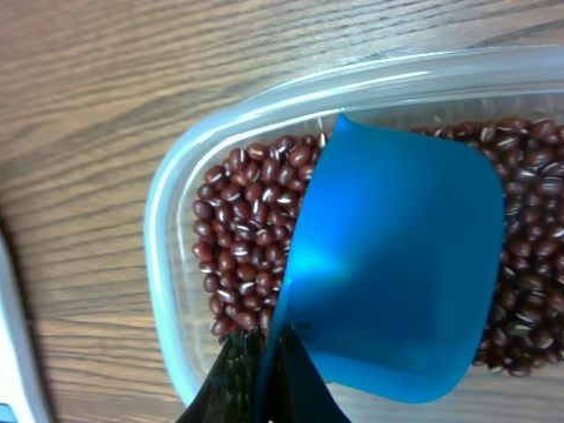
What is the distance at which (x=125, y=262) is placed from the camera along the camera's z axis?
0.22 metres

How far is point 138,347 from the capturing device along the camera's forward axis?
0.739ft

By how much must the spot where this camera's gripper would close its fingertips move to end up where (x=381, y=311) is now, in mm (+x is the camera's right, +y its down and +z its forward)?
(29, -8, 6)

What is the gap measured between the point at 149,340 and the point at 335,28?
0.19m

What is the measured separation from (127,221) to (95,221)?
2.1cm

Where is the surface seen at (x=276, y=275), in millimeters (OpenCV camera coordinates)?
(-2, 23, 139)

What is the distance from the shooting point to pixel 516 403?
0.18 metres

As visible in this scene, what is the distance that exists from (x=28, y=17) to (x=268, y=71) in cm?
14.1

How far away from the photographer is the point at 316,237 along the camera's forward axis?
0.10 m

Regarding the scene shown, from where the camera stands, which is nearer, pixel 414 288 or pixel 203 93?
pixel 414 288

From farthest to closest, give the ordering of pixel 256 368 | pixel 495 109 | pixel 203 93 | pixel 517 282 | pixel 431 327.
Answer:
pixel 203 93 → pixel 495 109 → pixel 517 282 → pixel 431 327 → pixel 256 368

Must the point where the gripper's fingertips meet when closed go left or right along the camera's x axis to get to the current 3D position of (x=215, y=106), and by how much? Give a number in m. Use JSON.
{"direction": "left", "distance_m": 0.030}

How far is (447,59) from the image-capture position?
0.518 feet

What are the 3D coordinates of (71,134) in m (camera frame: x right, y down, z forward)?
(-0.118, -0.043, 0.209)

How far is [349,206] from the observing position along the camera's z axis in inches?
4.15

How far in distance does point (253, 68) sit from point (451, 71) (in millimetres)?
87

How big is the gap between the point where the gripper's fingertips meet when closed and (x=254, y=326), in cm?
4.8

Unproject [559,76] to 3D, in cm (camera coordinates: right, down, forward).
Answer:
(10.8, -5.3, 15.0)

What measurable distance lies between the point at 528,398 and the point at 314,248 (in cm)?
14.8

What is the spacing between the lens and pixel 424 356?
10.2cm

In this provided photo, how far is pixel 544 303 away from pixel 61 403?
0.28 m

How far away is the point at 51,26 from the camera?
20.1 centimetres

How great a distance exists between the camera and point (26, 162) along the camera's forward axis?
221 millimetres

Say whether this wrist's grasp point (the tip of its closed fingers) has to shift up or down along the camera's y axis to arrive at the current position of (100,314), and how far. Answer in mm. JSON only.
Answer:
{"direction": "down", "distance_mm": 28}

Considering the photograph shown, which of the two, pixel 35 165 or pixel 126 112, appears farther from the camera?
pixel 35 165

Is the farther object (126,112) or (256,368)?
(126,112)

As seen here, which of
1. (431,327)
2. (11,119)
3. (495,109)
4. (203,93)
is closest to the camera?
(431,327)
